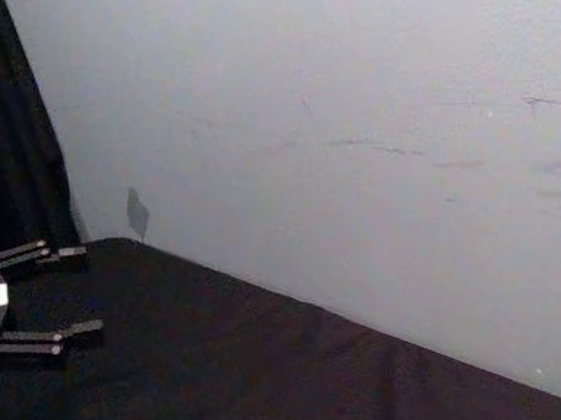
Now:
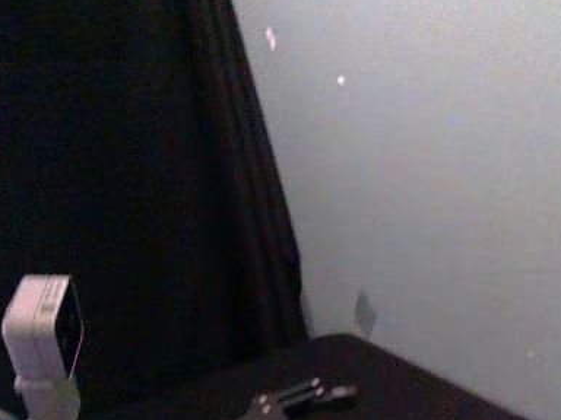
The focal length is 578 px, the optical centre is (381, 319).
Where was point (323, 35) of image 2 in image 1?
out of view
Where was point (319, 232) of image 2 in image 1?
[80, 126]
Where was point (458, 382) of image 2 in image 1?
[229, 273]
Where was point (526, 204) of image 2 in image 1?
[274, 79]
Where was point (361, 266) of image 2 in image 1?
[127, 160]
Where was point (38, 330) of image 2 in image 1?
out of view
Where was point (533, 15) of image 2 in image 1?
out of view
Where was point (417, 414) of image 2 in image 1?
[185, 301]
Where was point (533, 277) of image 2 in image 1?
[286, 154]
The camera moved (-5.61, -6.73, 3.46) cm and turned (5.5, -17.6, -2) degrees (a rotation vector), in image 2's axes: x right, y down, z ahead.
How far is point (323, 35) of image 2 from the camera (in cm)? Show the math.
Same point in image 1: out of view, so can't triangulate
Depth by eye: about 71.3 cm
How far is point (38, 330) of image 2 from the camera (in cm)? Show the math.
Same point in image 1: out of view, so can't triangulate
Depth by eye: about 26.8 cm
